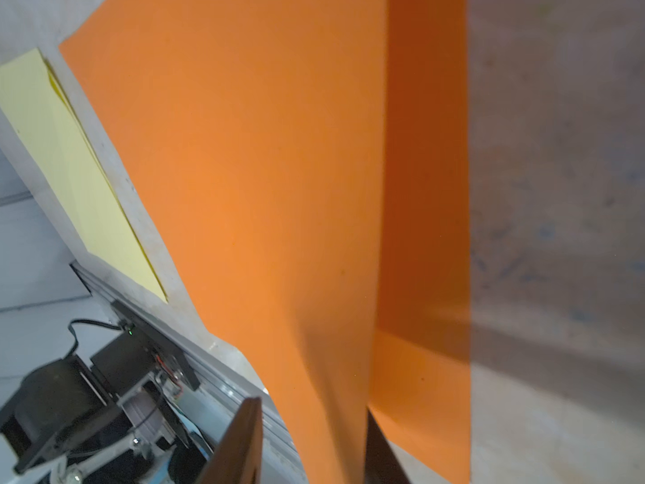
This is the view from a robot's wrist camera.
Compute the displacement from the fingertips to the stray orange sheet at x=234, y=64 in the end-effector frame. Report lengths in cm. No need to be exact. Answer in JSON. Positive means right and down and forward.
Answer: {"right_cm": -2, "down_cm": -9, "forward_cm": 3}
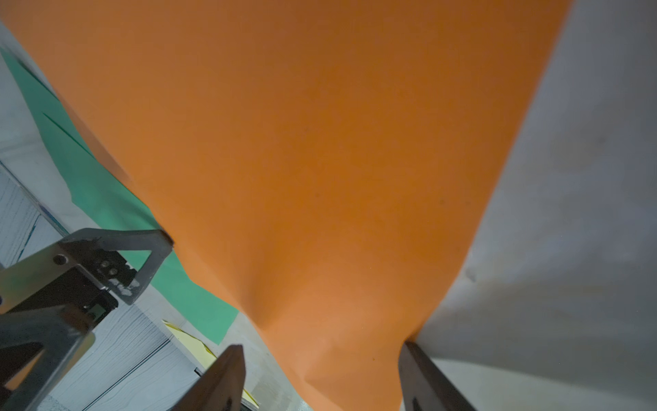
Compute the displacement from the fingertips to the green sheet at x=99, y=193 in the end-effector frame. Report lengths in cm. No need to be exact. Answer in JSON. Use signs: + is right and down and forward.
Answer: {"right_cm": -22, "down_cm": -1, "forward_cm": 14}
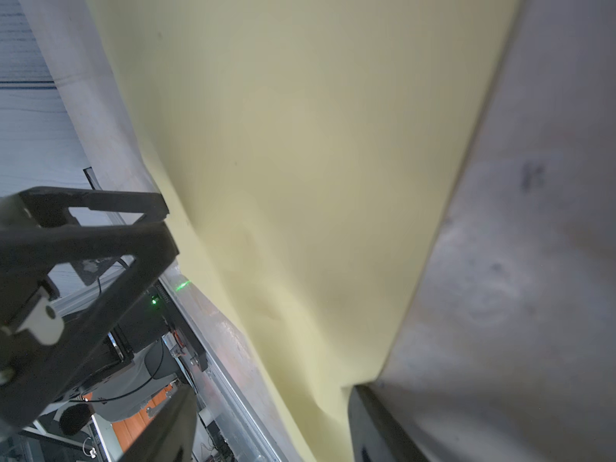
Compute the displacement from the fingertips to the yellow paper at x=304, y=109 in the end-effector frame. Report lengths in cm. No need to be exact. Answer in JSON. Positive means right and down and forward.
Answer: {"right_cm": 1, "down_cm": -9, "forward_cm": -1}
